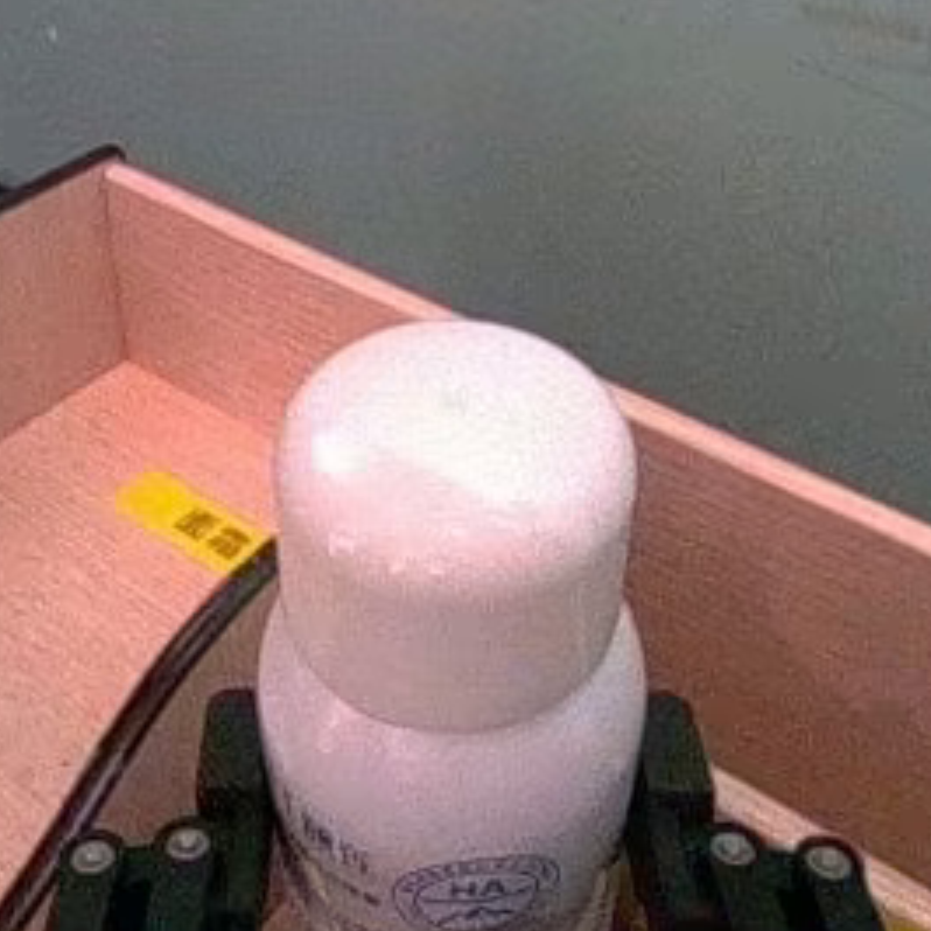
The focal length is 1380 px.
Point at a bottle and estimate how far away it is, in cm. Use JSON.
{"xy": [453, 663], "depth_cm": 12.0}
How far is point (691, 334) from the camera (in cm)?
38.5
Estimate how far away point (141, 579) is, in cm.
27.9
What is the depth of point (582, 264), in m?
0.398
